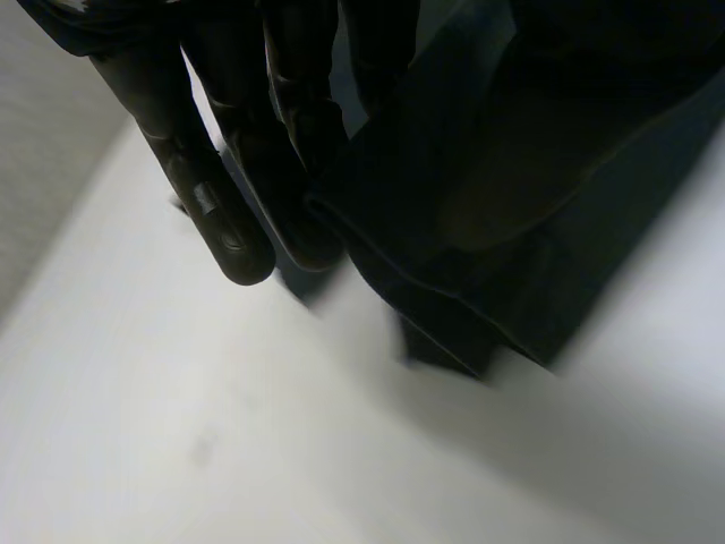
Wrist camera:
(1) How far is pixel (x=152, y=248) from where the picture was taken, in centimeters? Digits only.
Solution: 58.7
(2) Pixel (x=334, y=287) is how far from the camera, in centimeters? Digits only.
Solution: 45.0
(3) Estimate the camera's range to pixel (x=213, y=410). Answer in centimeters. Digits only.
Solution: 44.4
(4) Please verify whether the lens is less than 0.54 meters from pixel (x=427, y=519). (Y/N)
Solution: Y
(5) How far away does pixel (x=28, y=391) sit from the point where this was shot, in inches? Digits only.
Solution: 22.5
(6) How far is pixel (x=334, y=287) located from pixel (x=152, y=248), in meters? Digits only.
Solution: 0.290
